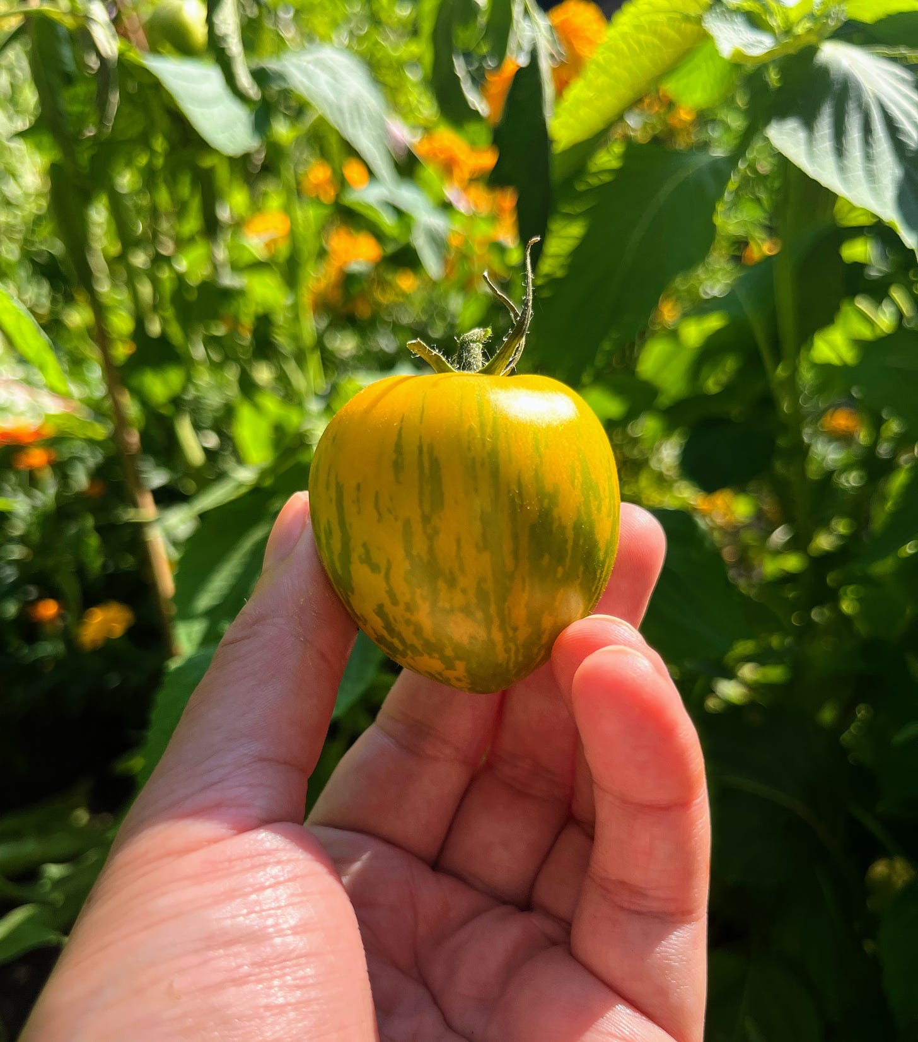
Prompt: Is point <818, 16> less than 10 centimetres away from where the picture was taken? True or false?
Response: false

